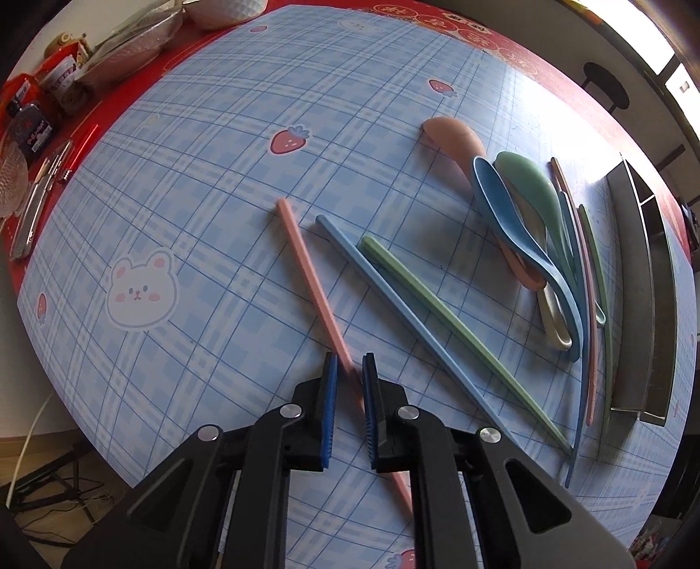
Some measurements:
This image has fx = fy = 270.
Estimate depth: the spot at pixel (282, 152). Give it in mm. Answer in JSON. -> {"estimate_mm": 158}
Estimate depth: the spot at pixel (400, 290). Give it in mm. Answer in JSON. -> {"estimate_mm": 140}
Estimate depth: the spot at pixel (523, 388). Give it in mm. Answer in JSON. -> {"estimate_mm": 130}
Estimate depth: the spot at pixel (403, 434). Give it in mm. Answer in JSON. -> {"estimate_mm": 72}
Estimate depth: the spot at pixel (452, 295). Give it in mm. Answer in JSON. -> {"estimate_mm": 141}
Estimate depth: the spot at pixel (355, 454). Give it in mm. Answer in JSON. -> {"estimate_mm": 119}
